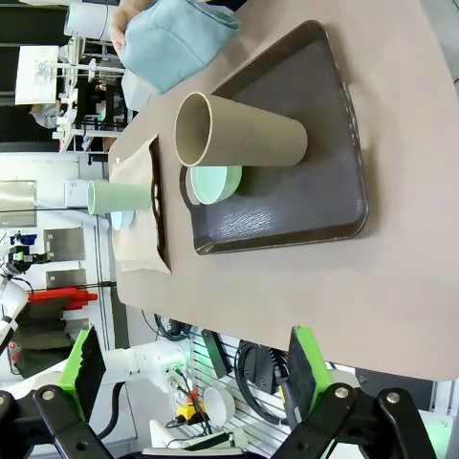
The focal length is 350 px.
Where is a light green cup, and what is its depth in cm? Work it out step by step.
Position in the image: (107, 196)
Edge pixels: (119, 184), (119, 210)
Size in pixels = 210 − 184 = 26 px
Actual size ≈ 6.9 cm
Depth = focal length × actual size / size in pixels = 350 × 6.9 / 26 = 92.9 cm
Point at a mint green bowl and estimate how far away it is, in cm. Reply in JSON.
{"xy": [214, 182], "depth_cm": 54.8}
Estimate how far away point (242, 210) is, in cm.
57.3
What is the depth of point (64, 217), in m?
4.16
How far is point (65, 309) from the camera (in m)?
3.97
